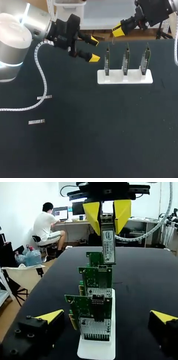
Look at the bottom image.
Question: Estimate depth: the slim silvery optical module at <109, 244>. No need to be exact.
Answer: The slim silvery optical module at <109, 244> appears at a camera distance of 0.12 m.

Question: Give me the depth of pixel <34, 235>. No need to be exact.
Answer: The camera is separated from pixel <34, 235> by 2.02 m.

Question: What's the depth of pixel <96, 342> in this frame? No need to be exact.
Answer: Pixel <96, 342> has a depth from the camera of 0.22 m.

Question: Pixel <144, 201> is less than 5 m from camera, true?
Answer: yes

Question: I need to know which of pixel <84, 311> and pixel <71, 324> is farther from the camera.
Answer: Of pixel <84, 311> and pixel <71, 324>, the more remote from the camera is pixel <71, 324>.

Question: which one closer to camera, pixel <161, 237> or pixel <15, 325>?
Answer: Between pixel <161, 237> and pixel <15, 325>, the one more in the foreground is pixel <15, 325>.

